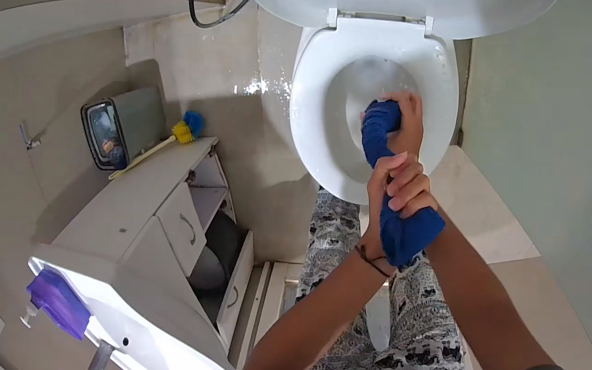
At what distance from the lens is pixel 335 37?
47.4 centimetres

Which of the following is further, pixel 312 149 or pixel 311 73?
pixel 312 149

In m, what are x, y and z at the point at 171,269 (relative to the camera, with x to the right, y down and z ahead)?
(-0.320, 0.213, 0.652)

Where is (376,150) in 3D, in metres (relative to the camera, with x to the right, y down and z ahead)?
(0.107, -0.046, 0.366)

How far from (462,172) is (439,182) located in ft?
0.34

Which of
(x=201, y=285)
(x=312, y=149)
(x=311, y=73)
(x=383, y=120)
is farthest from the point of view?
(x=201, y=285)

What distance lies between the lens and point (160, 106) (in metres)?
1.02

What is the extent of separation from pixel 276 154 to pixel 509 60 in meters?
0.86

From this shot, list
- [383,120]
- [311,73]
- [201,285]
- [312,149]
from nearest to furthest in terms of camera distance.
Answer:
[383,120], [311,73], [312,149], [201,285]

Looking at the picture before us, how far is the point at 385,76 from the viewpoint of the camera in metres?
0.67

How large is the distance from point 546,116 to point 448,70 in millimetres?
421

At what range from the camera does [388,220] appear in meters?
0.30

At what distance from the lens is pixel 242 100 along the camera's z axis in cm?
97.8

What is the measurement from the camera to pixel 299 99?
1.824 feet

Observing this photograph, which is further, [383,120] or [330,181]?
[330,181]

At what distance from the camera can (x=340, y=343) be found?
0.53 meters

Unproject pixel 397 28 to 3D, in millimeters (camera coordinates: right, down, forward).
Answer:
(179, -289, 442)

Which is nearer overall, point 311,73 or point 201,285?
point 311,73

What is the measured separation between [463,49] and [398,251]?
0.83 meters

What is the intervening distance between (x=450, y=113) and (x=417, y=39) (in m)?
0.18

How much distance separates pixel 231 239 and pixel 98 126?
68.2 cm

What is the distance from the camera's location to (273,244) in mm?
1293

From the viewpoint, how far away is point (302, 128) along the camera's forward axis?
588mm
